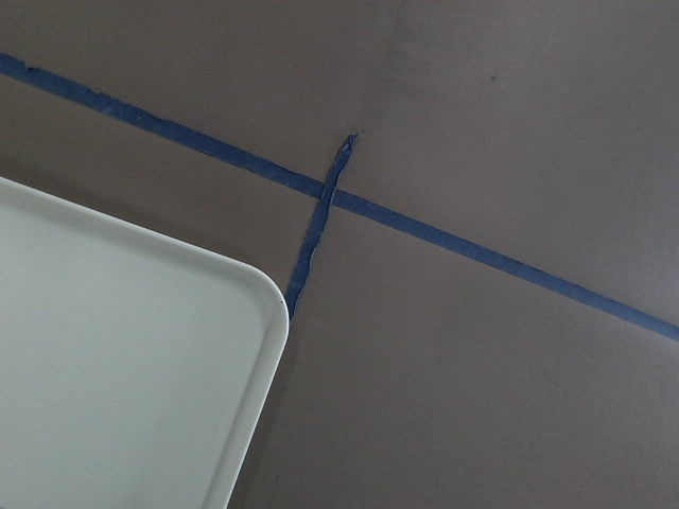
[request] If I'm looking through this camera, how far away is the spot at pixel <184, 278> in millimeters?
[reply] Roughly 266 millimeters.
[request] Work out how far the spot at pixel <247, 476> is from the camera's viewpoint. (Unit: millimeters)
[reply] Roughly 278 millimeters.
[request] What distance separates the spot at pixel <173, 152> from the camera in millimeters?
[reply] Roughly 266 millimeters.
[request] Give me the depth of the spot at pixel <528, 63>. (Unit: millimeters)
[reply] Roughly 325 millimeters.
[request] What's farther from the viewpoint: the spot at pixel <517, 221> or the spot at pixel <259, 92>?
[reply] The spot at pixel <517, 221>.
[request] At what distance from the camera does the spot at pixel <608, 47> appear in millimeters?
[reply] Roughly 343 millimeters.
